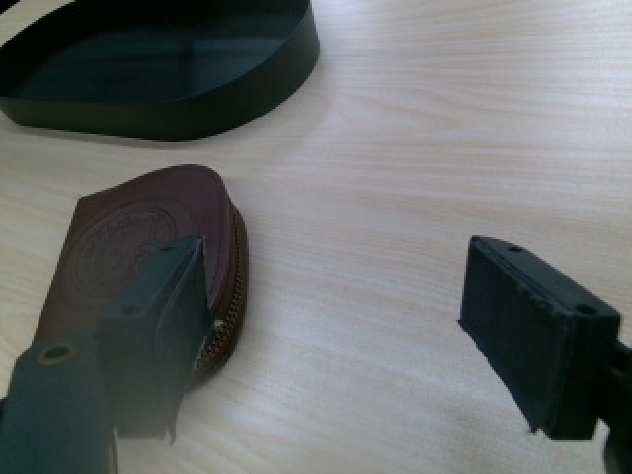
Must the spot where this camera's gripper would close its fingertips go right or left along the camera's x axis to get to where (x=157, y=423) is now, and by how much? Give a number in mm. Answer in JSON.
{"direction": "left", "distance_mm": 31}

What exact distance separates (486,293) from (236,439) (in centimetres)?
10.5

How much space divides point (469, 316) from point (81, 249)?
16.5 centimetres

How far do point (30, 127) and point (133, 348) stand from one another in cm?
33.8

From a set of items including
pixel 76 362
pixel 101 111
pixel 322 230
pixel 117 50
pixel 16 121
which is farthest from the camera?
pixel 117 50

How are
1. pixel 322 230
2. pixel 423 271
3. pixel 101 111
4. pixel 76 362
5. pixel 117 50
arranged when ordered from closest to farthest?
1. pixel 76 362
2. pixel 423 271
3. pixel 322 230
4. pixel 101 111
5. pixel 117 50

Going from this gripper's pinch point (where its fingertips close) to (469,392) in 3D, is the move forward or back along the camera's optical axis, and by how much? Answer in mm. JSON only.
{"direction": "forward", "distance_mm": 29}

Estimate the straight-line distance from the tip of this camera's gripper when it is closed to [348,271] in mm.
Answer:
69

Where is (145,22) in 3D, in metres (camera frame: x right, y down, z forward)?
(-0.158, -0.198, 0.388)

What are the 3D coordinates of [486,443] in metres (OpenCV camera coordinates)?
(0.052, 0.063, 0.132)

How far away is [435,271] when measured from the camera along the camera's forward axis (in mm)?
171

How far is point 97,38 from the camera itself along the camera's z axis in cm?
39.7

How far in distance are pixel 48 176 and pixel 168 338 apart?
260 mm

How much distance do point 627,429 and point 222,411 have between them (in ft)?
0.41

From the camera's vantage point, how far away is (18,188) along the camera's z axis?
0.28 m

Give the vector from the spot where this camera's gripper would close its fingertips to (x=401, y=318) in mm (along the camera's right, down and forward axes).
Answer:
(28, 24, 50)

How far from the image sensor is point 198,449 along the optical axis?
14.9 centimetres

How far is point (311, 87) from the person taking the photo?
26.7 centimetres

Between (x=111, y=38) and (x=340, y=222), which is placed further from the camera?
(x=111, y=38)

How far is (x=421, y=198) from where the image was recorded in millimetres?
195

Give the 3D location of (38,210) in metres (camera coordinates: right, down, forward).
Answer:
(-0.171, -0.016, 0.257)

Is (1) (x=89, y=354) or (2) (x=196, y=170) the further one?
(2) (x=196, y=170)

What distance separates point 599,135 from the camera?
0.19 metres

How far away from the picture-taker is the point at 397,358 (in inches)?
6.06

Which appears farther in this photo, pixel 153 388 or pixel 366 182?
pixel 366 182

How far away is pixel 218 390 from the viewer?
161 mm

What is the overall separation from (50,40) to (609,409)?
49.0 cm
